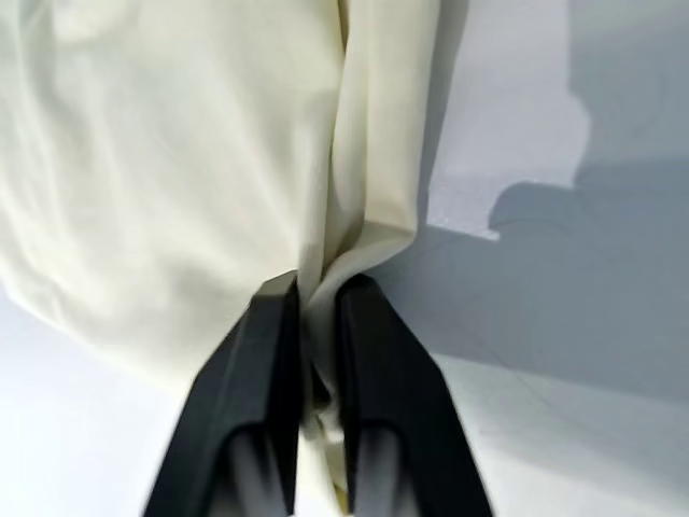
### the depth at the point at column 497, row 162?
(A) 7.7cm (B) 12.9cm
(A) 7.7cm

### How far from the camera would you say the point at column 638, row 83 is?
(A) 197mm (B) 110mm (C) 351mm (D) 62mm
(D) 62mm

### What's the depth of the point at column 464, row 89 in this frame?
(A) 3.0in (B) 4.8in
(A) 3.0in

